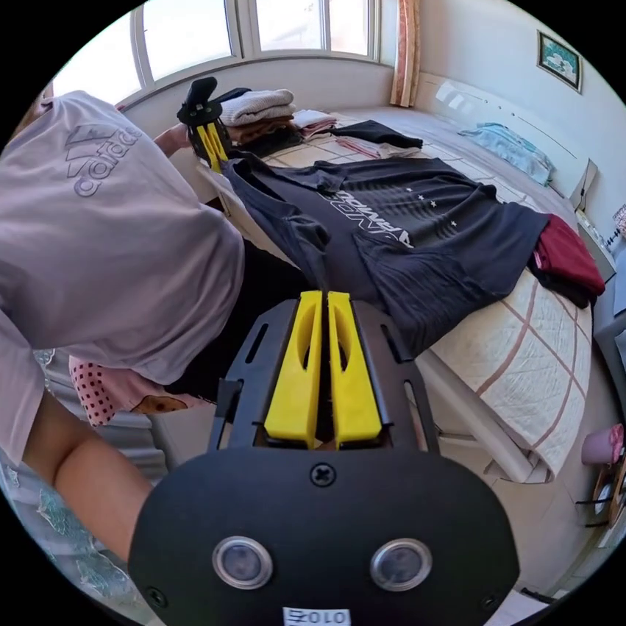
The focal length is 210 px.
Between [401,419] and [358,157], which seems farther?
[358,157]

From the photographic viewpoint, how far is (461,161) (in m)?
0.737

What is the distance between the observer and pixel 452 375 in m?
0.357

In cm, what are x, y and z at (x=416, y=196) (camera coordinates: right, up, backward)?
(29.7, 34.2, -50.1)

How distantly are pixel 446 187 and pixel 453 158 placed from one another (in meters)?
0.526

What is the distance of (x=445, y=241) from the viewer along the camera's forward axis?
40.2 cm

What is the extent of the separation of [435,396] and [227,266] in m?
0.557

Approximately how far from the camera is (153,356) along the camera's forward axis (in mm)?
322

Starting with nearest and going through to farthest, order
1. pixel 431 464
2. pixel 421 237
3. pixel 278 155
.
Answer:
pixel 431 464, pixel 421 237, pixel 278 155

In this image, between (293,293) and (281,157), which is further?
(281,157)

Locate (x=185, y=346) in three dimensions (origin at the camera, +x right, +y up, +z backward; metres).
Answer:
(-0.246, -0.062, -0.350)

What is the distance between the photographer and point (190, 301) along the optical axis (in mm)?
343

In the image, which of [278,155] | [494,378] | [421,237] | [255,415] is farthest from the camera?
[278,155]

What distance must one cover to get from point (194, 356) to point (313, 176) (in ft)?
1.924

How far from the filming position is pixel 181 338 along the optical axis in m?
0.342

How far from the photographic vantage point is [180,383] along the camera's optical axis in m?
0.371

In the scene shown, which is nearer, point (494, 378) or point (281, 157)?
point (494, 378)

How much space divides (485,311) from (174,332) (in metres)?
0.602

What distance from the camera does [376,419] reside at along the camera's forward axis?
0.197ft

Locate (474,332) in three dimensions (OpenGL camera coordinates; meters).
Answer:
(0.308, -0.036, -0.320)

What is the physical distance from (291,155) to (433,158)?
2.068 ft

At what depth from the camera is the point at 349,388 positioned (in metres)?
0.069

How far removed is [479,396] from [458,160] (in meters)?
1.146
